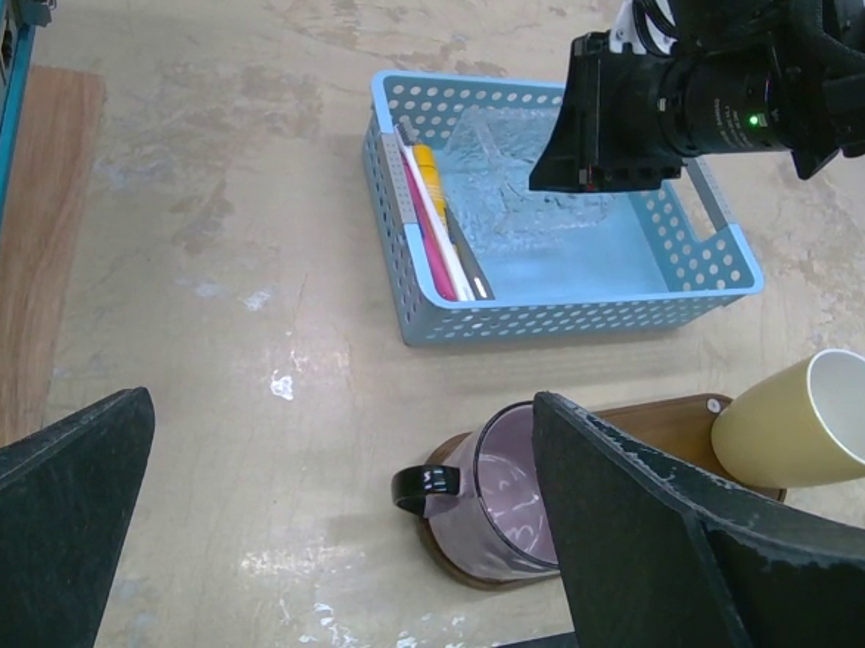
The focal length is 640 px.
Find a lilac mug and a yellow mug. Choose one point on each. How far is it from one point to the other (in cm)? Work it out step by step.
Lilac mug: at (475, 494), depth ~ 31.9 cm
Yellow mug: at (817, 427), depth ~ 38.9 cm
Gap in the image plane ~ 22.4 cm
Depth gap = 38.9 - 31.9 = 7.0 cm
Straight-line distance = sqrt(gap in the image plane**2 + depth gap**2) = sqrt(22.4**2 + 7.0**2) = 23.5 cm
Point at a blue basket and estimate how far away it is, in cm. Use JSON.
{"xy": [635, 279], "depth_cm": 57.7}
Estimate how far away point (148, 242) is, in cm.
46.7
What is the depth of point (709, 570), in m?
0.072
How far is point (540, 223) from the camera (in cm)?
57.2
